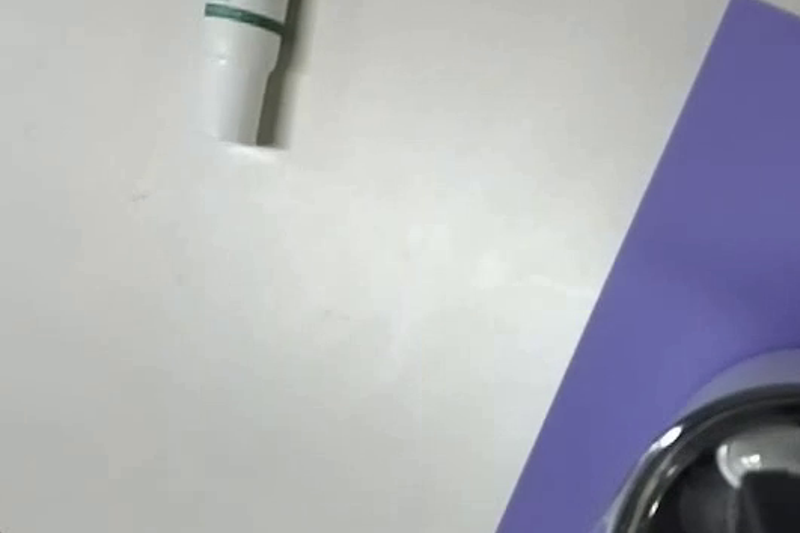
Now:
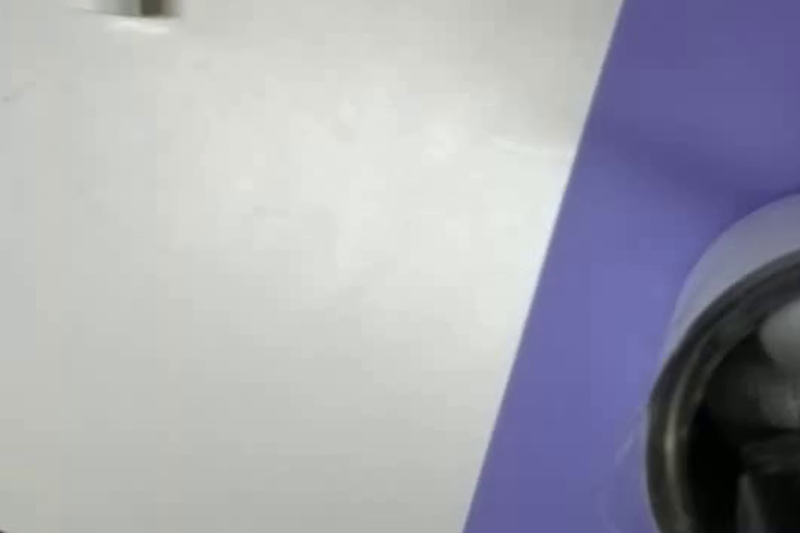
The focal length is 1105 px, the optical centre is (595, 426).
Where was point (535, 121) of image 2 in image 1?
[569, 265]
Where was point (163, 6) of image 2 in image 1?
[275, 139]
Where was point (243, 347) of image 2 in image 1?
[295, 427]
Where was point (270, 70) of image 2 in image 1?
[354, 199]
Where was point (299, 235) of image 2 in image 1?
[357, 337]
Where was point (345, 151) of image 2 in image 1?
[406, 272]
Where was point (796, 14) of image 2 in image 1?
[795, 201]
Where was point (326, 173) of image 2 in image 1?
[387, 289]
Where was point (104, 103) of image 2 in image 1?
[213, 210]
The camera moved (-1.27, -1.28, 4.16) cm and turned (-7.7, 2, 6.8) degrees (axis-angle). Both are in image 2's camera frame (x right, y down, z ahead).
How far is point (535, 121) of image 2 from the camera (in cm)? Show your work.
In image 1: (569, 265)
Lens distortion: small
Corrected for the turn = (569, 265) rotated by (7.7, -2, -6.8) degrees = (501, 116)
Shift in x = 501 − 535 = -34 px
Pixels from centre = 501 − 595 = -94 px
Depth = (focal length × move right − pixels from centre × move ahead) ÷ shift = (1105 × (-1.27) − (-94) × 4.16) ÷ (-34) = (-1403.35 − (-391.04)) ÷ (-34) = -1012.31 ÷ (-34) = 29.8 cm
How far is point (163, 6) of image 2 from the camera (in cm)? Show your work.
In image 1: (275, 139)
Lens distortion: small
Corrected for the turn = (275, 139) rotated by (7.7, -2, -6.8) degrees = (175, 15)
Shift in x = 175 − 163 = 12 px
Pixels from centre = 175 − 595 = -420 px
Depth = (focal length × move right − pixels from centre × move ahead) ÷ shift = (1105 × (-1.27) − (-420) × 4.16) ÷ 12 = (-1403.35 − (-1747.2)) ÷ 12 = 343.85 ÷ 12 = 28.7 cm
